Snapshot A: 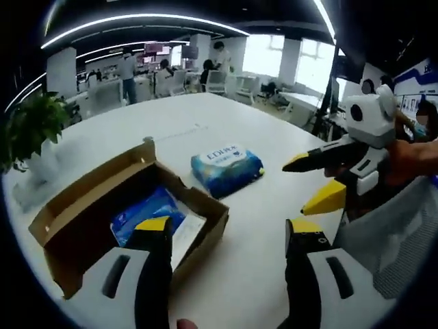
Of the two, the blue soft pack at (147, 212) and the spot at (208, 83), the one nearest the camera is the blue soft pack at (147, 212).
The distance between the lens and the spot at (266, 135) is fifty-seven centimetres.
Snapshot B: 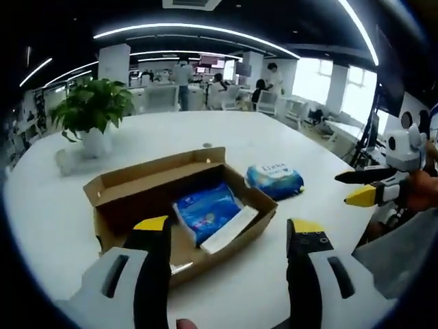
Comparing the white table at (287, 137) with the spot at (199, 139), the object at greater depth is the white table at (287, 137).
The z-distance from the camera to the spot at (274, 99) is three hundred five centimetres.
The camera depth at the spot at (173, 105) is one hundred seventy-four centimetres.
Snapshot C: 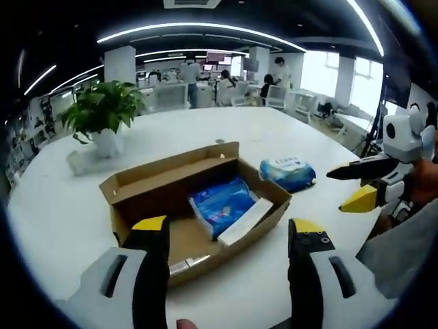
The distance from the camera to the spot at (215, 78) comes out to three hundred sixteen centimetres.
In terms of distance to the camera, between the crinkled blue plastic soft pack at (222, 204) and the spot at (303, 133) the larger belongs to the spot at (303, 133).
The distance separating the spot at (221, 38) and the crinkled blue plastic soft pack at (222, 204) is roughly six hundred twenty-one centimetres.
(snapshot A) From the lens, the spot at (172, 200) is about twenty-three centimetres away.
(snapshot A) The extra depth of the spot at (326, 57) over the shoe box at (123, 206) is two hundred seventy-four centimetres.
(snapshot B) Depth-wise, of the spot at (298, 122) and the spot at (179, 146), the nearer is the spot at (179, 146).
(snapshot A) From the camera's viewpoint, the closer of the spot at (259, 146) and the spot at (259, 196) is the spot at (259, 196).
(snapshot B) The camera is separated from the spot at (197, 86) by three hundred nineteen centimetres.
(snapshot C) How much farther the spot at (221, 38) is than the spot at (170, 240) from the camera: three hundred ninety-seven centimetres.
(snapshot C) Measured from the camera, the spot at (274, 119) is ninety-three centimetres away.
